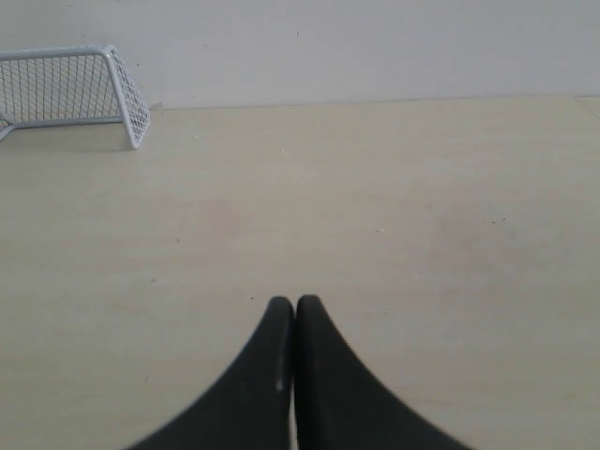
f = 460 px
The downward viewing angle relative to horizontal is 38°.
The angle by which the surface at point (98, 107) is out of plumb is 6°.
